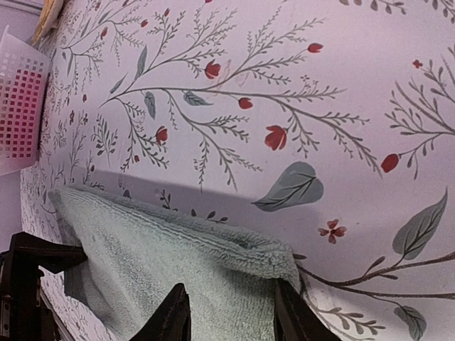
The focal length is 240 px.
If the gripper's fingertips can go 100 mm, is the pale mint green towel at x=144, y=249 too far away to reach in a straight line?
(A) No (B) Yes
A
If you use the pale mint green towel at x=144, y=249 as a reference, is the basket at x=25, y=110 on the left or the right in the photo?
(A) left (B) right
A
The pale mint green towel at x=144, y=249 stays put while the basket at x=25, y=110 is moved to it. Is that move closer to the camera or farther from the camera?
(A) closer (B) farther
A
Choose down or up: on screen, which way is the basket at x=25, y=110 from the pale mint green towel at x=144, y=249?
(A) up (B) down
A
